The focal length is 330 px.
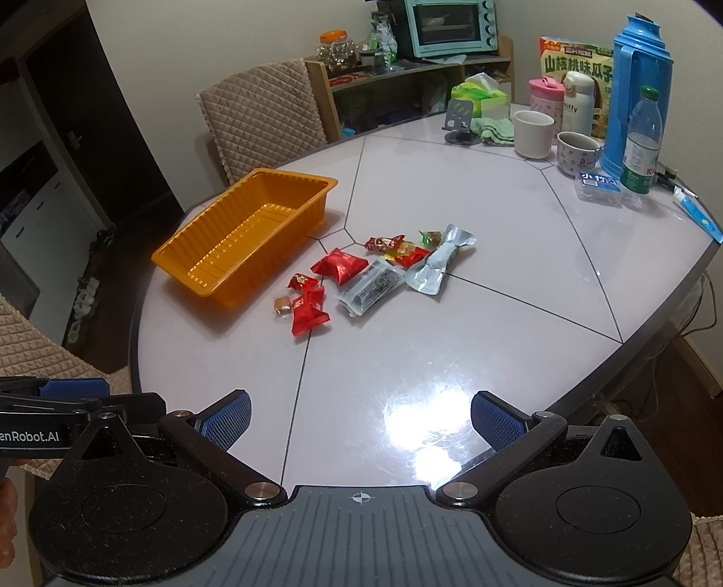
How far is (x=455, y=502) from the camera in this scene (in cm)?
5.5

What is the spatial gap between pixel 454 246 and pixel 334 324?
0.607 feet

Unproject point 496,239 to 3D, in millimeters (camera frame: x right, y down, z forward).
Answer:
(196, -107, 454)

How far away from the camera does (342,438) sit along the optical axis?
32.3 centimetres

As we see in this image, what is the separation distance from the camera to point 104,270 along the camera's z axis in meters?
2.150

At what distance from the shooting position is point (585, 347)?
0.324 meters

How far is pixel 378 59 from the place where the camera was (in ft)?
3.423

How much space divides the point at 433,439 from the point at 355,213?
389mm

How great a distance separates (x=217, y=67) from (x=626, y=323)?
5.218ft

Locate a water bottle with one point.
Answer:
(642,140)

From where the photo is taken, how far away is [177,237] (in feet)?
1.692

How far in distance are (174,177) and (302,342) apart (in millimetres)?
1420

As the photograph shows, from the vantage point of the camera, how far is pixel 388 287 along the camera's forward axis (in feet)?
1.354

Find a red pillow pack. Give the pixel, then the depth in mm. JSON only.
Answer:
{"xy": [339, 267], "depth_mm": 431}

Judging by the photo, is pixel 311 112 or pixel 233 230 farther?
pixel 311 112

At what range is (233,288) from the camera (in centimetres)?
44.4

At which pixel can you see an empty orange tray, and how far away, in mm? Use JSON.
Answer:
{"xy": [246, 235], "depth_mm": 576}

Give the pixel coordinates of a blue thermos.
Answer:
(633, 98)

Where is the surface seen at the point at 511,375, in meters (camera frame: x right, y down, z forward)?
(0.158, 0.066, 0.327)

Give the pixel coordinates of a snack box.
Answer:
(576, 68)

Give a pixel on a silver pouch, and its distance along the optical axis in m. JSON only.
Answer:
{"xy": [438, 264], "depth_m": 0.415}

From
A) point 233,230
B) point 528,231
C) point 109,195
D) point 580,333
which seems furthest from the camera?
point 109,195

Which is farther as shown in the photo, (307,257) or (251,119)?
(251,119)
